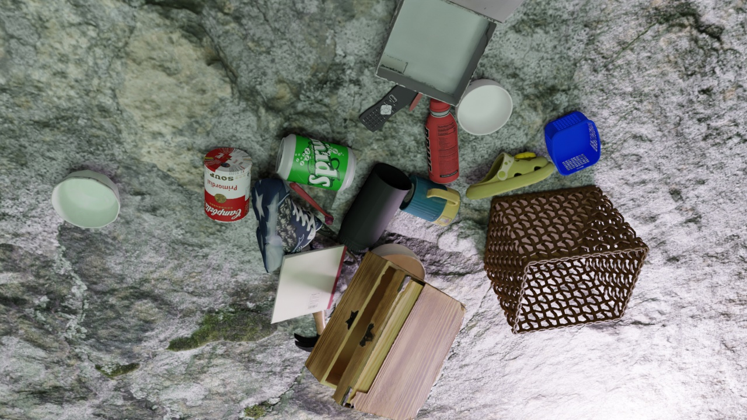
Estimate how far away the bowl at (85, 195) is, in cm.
100.8
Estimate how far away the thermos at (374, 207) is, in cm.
111.1
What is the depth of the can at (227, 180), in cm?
102.1
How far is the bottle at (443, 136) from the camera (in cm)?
103.9
